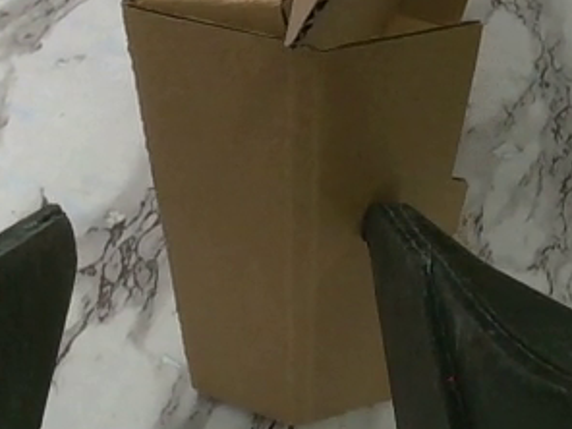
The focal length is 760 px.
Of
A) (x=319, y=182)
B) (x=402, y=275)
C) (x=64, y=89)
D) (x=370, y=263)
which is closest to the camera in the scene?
(x=402, y=275)

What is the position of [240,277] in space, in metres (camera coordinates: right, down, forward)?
(-0.010, 0.013, 0.169)

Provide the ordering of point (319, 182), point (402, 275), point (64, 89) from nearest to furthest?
point (402, 275)
point (319, 182)
point (64, 89)

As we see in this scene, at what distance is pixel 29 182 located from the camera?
275 millimetres

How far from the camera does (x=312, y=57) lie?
0.122 meters

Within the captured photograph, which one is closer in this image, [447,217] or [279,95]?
[279,95]

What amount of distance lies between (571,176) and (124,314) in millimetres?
167

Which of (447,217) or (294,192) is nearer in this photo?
(294,192)

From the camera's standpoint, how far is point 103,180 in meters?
0.276

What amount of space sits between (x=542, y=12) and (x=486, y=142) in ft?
0.296

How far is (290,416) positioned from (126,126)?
0.137 metres

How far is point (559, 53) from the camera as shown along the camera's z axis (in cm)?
32.4

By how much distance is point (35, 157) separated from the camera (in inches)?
11.14

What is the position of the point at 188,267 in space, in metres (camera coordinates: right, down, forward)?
(-0.022, 0.012, 0.173)

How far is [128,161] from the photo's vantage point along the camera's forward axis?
282 millimetres

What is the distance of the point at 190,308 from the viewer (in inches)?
7.32

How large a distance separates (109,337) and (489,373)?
0.178m

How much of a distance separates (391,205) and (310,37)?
0.036 meters

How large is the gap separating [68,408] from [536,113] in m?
0.204

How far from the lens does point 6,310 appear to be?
0.108 metres

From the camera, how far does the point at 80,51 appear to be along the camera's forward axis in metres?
0.320

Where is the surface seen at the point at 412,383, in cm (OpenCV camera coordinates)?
(1.9, 2.5, 11.6)

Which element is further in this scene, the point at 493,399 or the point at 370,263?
the point at 370,263
